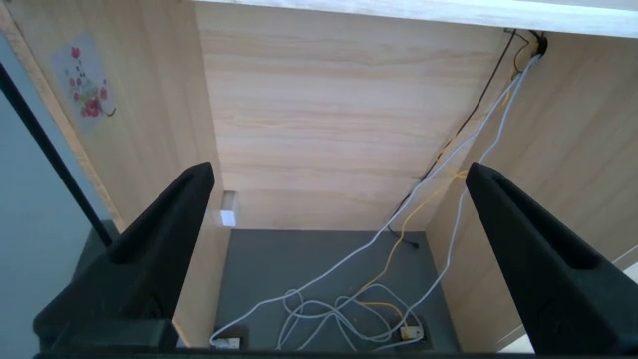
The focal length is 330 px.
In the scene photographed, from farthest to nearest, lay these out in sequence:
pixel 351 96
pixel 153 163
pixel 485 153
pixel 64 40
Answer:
pixel 485 153
pixel 351 96
pixel 153 163
pixel 64 40

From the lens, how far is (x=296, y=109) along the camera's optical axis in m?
0.817

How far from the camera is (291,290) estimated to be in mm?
1027

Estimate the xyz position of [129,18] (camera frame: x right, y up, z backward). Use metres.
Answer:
(-0.212, 0.198, -0.377)

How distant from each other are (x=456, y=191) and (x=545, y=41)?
45.0 centimetres

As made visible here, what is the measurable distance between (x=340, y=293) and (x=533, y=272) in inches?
38.80

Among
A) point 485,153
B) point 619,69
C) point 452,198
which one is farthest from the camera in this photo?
point 452,198

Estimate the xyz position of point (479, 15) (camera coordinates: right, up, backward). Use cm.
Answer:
(10.2, 11.5, -21.5)

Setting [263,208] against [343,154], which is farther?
[263,208]

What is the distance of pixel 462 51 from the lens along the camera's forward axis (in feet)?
2.439

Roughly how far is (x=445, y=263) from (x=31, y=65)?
1074mm

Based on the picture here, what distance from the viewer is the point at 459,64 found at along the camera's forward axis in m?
0.765

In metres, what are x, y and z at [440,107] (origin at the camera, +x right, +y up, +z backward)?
(0.298, 0.217, -0.842)

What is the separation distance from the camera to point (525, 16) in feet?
0.713

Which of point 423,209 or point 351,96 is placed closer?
point 351,96

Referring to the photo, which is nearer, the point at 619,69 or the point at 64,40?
the point at 64,40

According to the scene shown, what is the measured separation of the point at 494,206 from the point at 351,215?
101.5 centimetres

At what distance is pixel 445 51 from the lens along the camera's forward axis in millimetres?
741

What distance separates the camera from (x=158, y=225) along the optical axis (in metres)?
0.097

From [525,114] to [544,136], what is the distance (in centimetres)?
7.5

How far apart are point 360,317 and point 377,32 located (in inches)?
30.03

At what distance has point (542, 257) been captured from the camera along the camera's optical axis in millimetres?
90

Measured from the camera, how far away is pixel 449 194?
1.056 m
